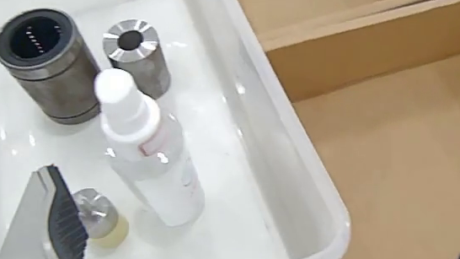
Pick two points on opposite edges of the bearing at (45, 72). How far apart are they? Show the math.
True size ~ 5.0 cm
Edge pixels: (24, 90), (84, 41)
Size in pixels = sqrt((84 - 24)**2 + (90 - 41)**2) = 77 px
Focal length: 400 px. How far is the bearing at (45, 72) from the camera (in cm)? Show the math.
Distance = focal length * true size / size in pixels = 400 * 5.0 / 77 = 26.0 cm
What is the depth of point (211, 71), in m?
0.332
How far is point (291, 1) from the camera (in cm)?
37.2
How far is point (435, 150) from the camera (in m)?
0.311
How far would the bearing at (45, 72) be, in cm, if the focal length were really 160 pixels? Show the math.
Distance = focal length * true size / size in pixels = 160 * 5.0 / 77 = 10.4 cm
